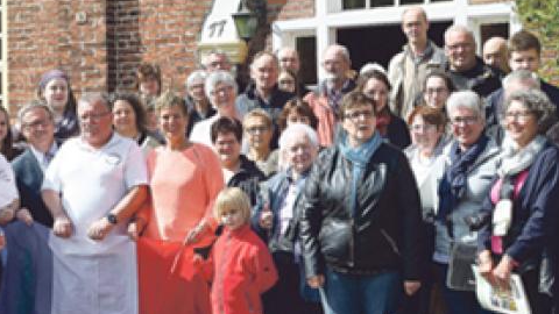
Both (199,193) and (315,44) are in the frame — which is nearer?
(199,193)

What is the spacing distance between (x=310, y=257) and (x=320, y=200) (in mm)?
327

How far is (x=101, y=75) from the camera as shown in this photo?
33.6 ft

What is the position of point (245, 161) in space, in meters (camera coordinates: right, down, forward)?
(-0.22, 0.03, 6.11)

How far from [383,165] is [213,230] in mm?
1200

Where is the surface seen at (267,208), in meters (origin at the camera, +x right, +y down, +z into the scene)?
(-0.08, 0.32, 5.99)

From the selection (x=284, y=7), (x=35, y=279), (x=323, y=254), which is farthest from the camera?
(x=284, y=7)

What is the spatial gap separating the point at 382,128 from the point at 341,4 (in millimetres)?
3370

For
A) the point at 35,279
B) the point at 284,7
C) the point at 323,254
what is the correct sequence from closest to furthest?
1. the point at 323,254
2. the point at 35,279
3. the point at 284,7

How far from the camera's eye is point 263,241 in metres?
5.94

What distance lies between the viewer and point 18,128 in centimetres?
727

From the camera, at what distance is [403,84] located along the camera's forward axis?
24.0ft

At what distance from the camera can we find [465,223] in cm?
529

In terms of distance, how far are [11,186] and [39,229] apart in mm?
479

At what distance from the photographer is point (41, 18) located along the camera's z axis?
10848 mm

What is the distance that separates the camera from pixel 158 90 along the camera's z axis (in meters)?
7.93

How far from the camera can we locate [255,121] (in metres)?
6.16

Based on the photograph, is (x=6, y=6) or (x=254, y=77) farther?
(x=6, y=6)

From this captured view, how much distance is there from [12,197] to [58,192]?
30 cm

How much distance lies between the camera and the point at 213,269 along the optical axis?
5.85 metres

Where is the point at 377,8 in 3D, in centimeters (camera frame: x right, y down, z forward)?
(94, -143, 928)

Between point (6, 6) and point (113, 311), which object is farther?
point (6, 6)

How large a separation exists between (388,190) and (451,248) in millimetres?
494
